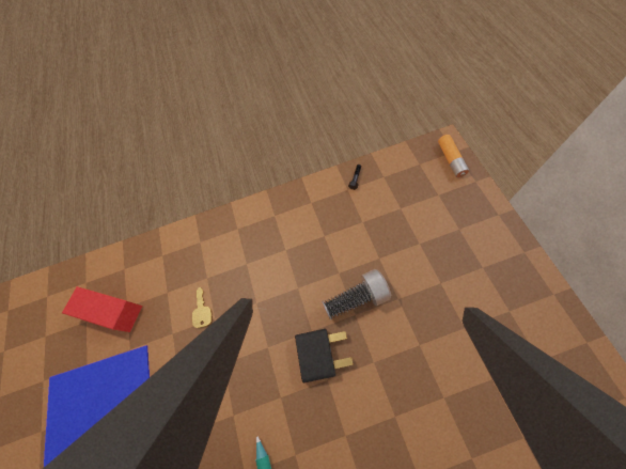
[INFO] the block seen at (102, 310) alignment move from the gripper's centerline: 0.225m left and 0.101m down
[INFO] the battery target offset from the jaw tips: 0.123m right, 0.036m up and 0.258m forward
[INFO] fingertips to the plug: 0.018m left, 0.124m down and 0.129m forward
